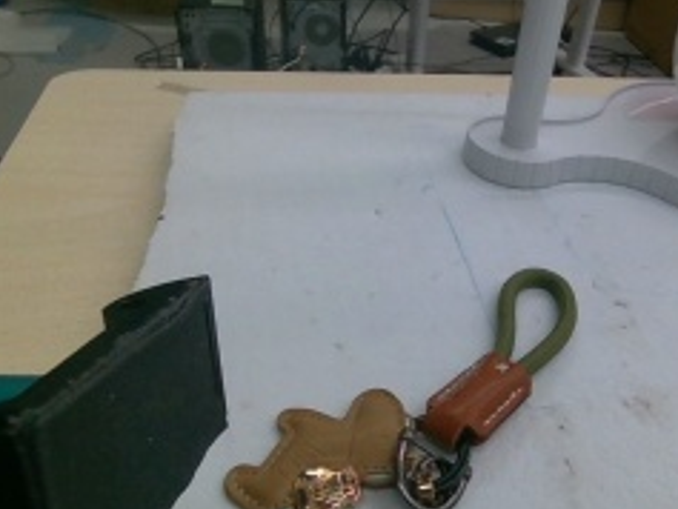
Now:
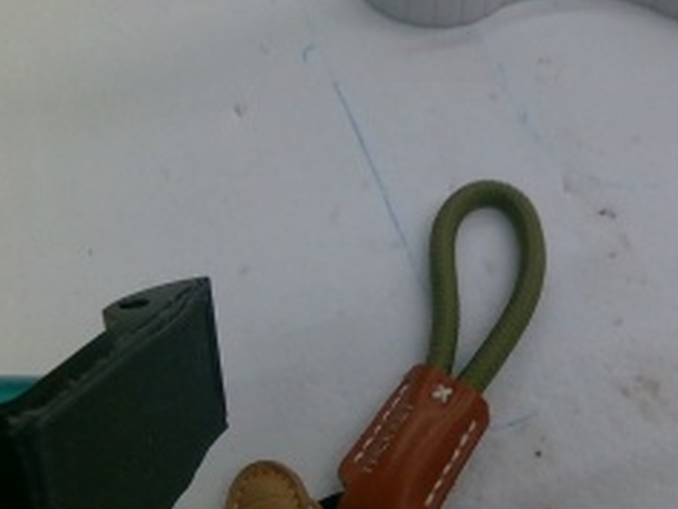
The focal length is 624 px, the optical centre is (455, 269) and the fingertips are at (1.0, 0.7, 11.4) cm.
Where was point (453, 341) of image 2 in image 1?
[510, 348]
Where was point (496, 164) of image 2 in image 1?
[547, 264]
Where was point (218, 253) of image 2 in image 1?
[356, 283]
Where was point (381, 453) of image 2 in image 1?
[458, 391]
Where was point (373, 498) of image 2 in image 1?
[451, 413]
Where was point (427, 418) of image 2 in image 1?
[490, 378]
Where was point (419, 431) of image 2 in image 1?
[484, 383]
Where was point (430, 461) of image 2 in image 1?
[490, 402]
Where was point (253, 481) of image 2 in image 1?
[369, 398]
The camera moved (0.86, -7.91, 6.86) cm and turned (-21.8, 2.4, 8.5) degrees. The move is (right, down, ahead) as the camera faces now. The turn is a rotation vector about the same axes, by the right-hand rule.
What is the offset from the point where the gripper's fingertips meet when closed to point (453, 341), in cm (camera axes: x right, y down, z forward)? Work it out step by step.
Match in image 1: (510, 348)
Lens distortion: small
With the camera's turn undone = (510, 348) rotated by (21.8, -2.4, -8.5) degrees = (478, 100)
Parallax in y = 100 - 341 = -241 px
Pixels from centre = 100 - 269 = -169 px
Depth = (focal length × move down - pixels from centre × move ahead) / parallax = (624 × (-7.91) - (-169) × 6.86) / (-241) = (-4935.84 - (-1159.34)) / (-241) = -3776.5 / (-241) = 15.7 cm
Right of the camera = (x - centre x) × depth / focal length = (453 - 455) × 15.7 / 624 = -0.1 cm
Down from the camera = (y - centre y) × depth / focal length = (341 - 269) × 15.7 / 624 = 1.8 cm
Offset = (right, down, depth) - fingertips = (-0.1, 1.8, 15.7) - (1.0, 0.7, 11.4) = (-1.1, 1.1, 4.3) cm
Between the fingers? no
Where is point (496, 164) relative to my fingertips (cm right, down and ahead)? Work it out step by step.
Match in image 1: (547, 264)
Lens distortion: small
With the camera's turn undone = (547, 264) rotated by (21.8, -2.4, -8.5) degrees = (506, 2)
Parallax in y = 2 - 164 = -162 px
Pixels from centre = 2 - 269 = -267 px
Depth = (focal length × move down - pixels from centre × move ahead) / parallax = (624 × (-7.91) - (-267) × 6.86) / (-162) = (-4935.84 - (-1831.62)) / (-162) = -3104.22 / (-162) = 19.2 cm
Right of the camera = (x - centre x) × depth / focal length = (496 - 455) × 19.2 / 624 = 1.3 cm
Down from the camera = (y - centre y) × depth / focal length = (164 - 269) × 19.2 / 624 = -3.2 cm
Offset = (right, down, depth) - fingertips = (1.3, -3.2, 19.2) - (1.0, 0.7, 11.4) = (0.3, -3.9, 7.8) cm
Between the fingers? no
